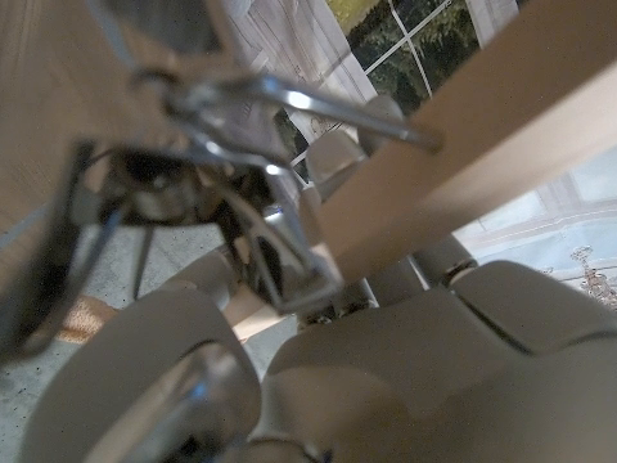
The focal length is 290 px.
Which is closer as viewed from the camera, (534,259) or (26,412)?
(534,259)

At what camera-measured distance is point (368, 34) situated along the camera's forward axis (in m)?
0.41

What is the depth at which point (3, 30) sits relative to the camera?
0.41 m

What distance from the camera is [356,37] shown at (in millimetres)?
427

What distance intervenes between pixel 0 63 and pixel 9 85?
2.47 inches

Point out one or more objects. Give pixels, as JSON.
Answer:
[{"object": "pale wooden bar", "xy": [522, 129]}]

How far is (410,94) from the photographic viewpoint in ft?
1.39

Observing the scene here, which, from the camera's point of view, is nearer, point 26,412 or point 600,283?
point 600,283

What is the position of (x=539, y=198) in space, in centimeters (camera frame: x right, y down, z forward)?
(31.2, -4.0, 37.1)

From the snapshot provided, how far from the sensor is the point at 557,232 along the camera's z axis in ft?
1.30

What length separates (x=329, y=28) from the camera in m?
0.44

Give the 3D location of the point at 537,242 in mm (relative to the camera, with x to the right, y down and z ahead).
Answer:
(351, 16, 418)

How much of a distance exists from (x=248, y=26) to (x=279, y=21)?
2.49 inches

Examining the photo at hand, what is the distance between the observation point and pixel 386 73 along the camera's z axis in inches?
16.91

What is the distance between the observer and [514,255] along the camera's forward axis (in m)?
0.45

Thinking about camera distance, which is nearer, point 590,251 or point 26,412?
point 590,251

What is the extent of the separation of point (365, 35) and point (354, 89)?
0.07 metres

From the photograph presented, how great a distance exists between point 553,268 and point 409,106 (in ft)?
1.10
